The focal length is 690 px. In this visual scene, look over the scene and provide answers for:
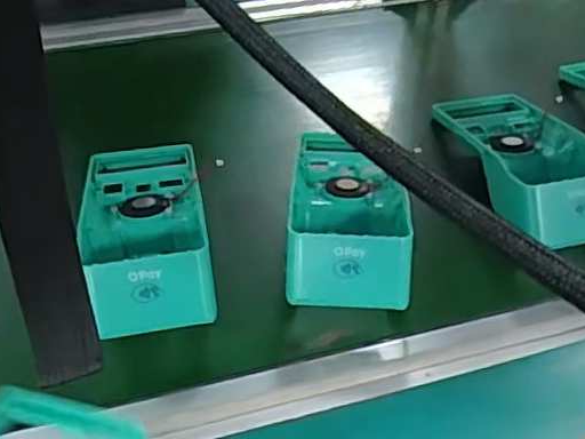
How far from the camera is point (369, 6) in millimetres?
747

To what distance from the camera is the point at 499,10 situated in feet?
2.487

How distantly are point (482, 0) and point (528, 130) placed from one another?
26.9 cm

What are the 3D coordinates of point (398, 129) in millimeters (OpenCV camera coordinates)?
(121, -103, 788)

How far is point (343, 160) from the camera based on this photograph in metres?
0.541

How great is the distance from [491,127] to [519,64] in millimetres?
186

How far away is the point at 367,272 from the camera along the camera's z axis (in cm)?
43.3

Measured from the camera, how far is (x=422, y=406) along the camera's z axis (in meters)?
0.408

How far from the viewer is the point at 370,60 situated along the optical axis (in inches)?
29.58

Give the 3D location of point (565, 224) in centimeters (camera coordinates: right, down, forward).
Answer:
(18.7, 0.4, 47.1)

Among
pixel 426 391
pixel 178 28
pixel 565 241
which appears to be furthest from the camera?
pixel 178 28

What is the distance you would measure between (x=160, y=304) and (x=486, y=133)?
30.7cm

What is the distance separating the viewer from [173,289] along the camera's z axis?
422 millimetres

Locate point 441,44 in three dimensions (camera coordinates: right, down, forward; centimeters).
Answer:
(17.2, -20.2, 79.1)

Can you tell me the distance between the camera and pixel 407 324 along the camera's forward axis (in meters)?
0.465

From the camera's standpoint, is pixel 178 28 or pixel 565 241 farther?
pixel 178 28

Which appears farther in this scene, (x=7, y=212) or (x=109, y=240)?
(x=109, y=240)

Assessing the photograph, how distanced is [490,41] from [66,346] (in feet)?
1.972

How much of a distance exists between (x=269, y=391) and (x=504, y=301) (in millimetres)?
181

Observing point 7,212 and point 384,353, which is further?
point 384,353

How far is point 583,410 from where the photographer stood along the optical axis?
0.416m

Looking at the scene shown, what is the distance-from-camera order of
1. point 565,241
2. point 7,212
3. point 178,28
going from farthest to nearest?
point 178,28
point 565,241
point 7,212

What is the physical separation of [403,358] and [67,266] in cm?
23.7
